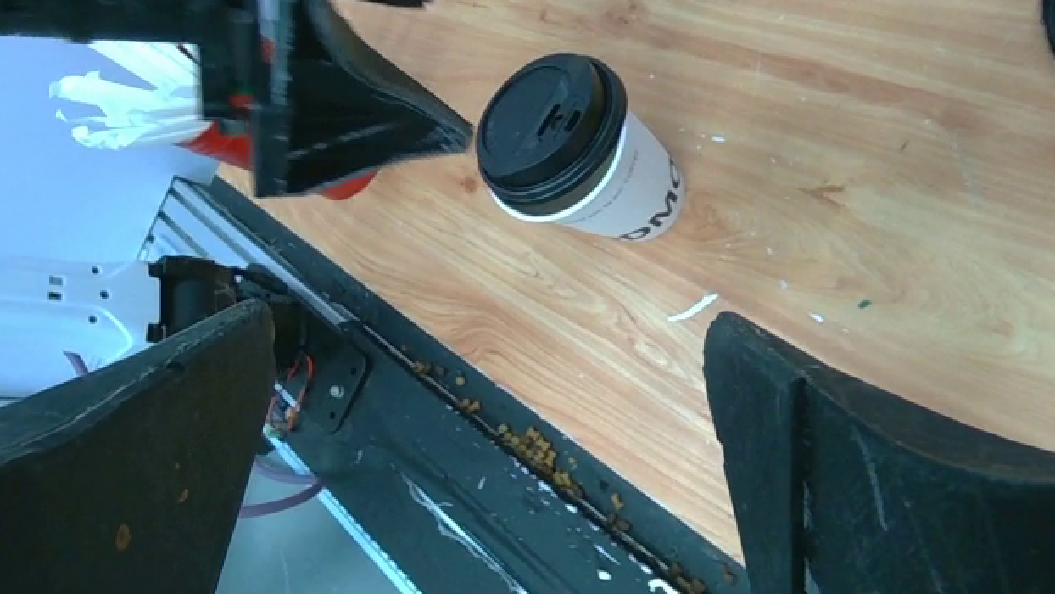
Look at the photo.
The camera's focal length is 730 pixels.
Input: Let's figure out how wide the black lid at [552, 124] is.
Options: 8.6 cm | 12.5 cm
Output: 8.6 cm
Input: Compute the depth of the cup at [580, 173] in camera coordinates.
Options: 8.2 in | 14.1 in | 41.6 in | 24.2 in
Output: 14.1 in
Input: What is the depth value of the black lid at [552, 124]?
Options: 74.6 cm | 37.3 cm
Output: 37.3 cm
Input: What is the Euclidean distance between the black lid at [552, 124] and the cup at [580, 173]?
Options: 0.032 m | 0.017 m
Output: 0.032 m
